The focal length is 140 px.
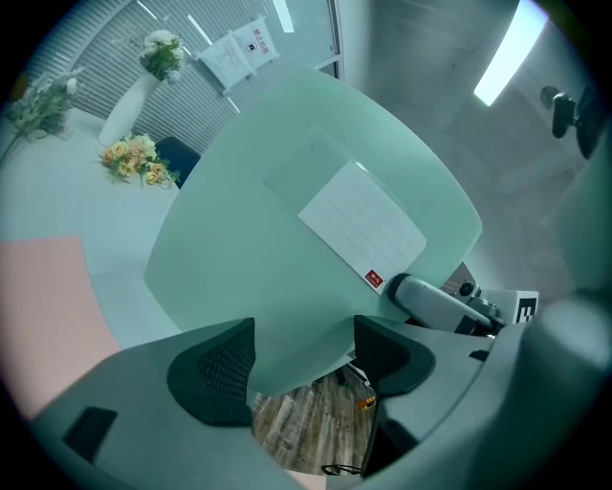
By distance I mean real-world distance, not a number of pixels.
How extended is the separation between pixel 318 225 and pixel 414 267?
8.3 centimetres

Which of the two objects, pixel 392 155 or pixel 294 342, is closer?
pixel 392 155

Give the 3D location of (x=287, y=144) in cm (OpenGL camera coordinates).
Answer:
(-1.3, 8.0, -9.8)

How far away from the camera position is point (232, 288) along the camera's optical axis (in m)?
0.118

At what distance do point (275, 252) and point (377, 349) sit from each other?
9.1cm

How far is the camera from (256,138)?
0.100 metres

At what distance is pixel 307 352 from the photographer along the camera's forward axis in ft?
0.388

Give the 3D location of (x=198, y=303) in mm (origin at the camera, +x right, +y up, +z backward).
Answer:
(-111, -59, -125)

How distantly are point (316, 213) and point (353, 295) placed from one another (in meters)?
0.068

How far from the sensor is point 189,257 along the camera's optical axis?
0.120 m

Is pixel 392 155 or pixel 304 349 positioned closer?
pixel 392 155

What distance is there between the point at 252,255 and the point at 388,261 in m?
0.105

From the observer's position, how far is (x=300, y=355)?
0.392ft

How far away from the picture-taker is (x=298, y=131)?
9.6 cm

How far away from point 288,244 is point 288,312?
2.25 inches

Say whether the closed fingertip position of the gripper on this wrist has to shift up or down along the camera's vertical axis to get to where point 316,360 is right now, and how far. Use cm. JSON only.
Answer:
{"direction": "down", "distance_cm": 5.6}

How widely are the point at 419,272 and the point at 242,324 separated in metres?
0.133

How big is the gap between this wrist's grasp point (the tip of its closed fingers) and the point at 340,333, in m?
0.031

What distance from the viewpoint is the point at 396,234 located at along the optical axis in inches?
3.81

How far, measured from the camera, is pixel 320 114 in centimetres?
9.2

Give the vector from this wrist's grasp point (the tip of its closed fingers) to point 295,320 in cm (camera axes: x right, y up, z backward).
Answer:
(-1.5, -0.8, -0.5)

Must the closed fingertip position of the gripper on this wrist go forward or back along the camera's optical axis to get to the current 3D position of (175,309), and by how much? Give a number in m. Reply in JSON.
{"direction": "forward", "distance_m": 0.022}

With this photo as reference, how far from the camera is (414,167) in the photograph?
0.089 m

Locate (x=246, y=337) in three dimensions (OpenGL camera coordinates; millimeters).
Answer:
(-34, -53, -74)
